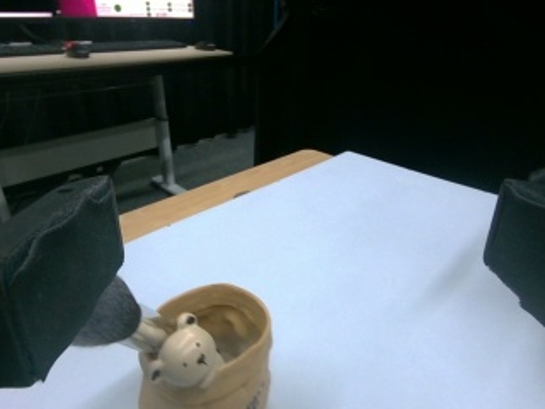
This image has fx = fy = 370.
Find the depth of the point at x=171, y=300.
23.8cm
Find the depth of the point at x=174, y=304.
23.9cm
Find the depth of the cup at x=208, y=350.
18.0cm
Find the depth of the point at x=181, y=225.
46.9cm
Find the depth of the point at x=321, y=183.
59.8cm
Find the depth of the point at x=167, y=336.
18.7cm
